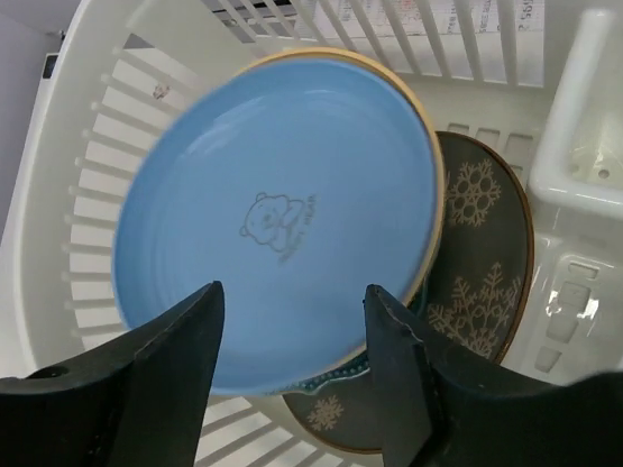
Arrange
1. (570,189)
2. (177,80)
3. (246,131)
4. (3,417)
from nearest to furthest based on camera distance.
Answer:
(3,417)
(570,189)
(246,131)
(177,80)

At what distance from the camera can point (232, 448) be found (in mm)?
291

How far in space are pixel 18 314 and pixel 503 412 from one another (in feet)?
1.086

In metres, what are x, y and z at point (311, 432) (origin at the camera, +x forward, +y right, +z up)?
(0.273, 0.000, -0.126)

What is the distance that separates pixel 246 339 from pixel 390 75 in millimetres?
160

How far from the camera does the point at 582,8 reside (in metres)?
0.200

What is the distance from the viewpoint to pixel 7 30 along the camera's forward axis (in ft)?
2.050

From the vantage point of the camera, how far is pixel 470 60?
275mm

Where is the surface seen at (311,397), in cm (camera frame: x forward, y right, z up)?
(28.6, 0.0, -10.8)

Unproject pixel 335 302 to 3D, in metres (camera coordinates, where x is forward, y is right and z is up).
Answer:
(0.228, 0.012, -0.036)

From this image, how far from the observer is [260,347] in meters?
0.237

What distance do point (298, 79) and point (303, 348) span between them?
6.00 inches

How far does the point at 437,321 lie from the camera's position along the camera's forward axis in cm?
24.8

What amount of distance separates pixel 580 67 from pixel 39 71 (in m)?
0.729

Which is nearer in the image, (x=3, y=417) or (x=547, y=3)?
(x=3, y=417)

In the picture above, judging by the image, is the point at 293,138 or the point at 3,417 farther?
the point at 293,138

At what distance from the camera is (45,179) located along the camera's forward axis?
316 mm

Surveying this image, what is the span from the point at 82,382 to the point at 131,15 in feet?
1.061

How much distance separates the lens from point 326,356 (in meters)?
0.212

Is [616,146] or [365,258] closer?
[365,258]

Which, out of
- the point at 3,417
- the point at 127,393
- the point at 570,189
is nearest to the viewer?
the point at 3,417

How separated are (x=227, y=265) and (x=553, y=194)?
182 millimetres

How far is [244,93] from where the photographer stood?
0.276 metres
